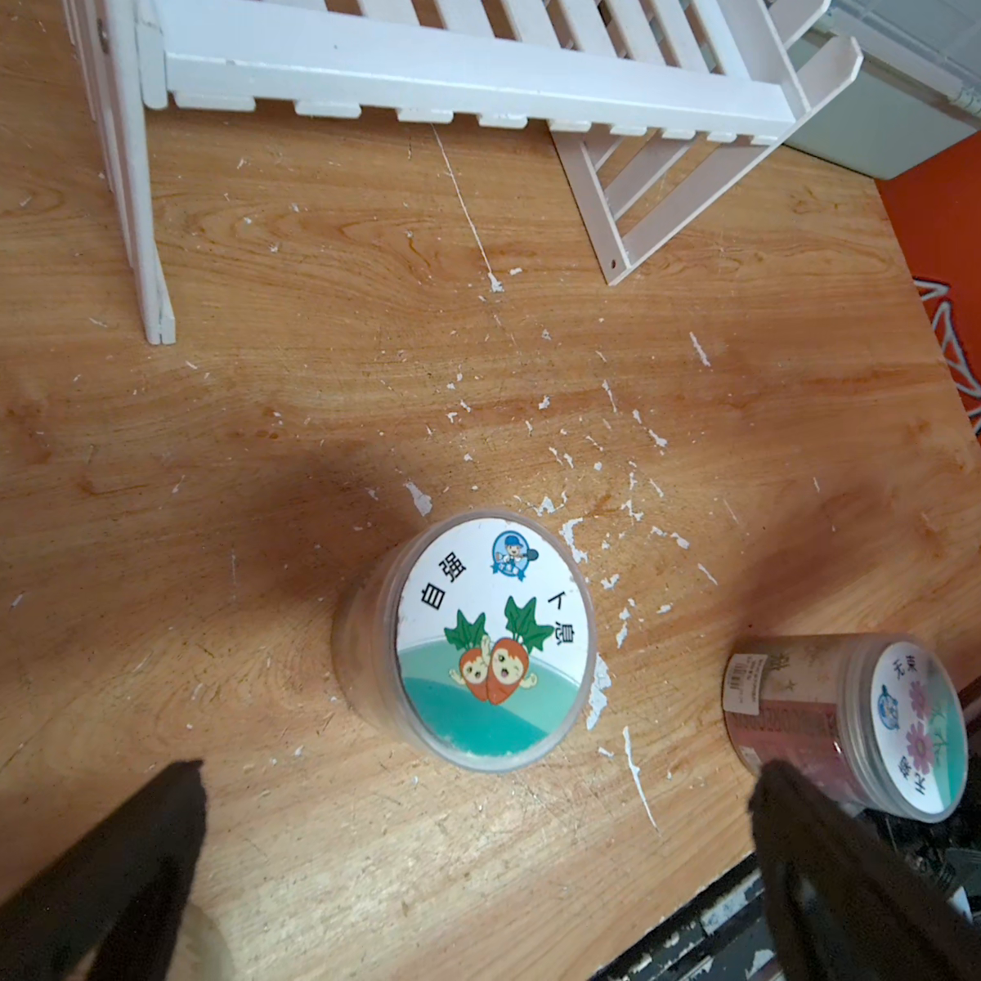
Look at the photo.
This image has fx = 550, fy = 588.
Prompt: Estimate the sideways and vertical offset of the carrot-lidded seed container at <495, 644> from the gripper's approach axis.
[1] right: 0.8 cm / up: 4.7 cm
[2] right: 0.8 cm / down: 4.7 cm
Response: 2

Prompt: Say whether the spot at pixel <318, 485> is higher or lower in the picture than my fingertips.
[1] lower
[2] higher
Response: 2

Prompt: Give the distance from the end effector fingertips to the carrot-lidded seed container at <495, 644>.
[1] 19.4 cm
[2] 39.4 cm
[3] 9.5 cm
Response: 3

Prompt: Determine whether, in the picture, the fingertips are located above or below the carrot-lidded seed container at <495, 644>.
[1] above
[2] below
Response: 2

